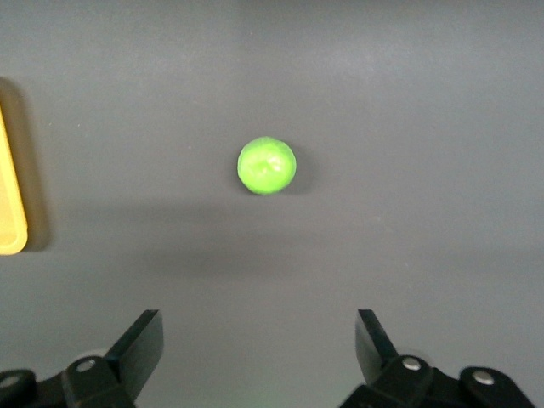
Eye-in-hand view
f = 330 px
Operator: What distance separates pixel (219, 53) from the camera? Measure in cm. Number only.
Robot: 43.9
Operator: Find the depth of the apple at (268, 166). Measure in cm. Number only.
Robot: 39.7
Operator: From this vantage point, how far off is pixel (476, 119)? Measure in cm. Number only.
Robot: 44.2
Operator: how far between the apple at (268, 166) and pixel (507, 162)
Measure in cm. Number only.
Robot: 33.7
